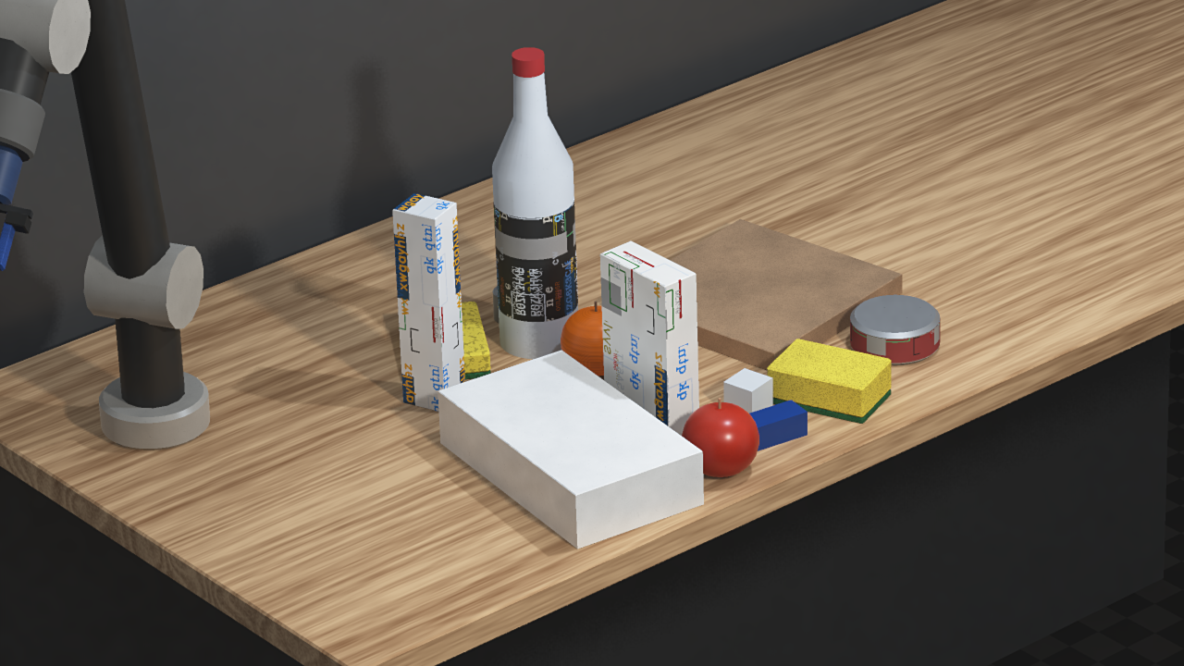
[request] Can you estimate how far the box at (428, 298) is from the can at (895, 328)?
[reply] 45 cm
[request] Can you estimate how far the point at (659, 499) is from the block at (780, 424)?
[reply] 17 cm
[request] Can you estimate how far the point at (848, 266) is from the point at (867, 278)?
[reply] 3 cm
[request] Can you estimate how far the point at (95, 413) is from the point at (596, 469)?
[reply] 53 cm
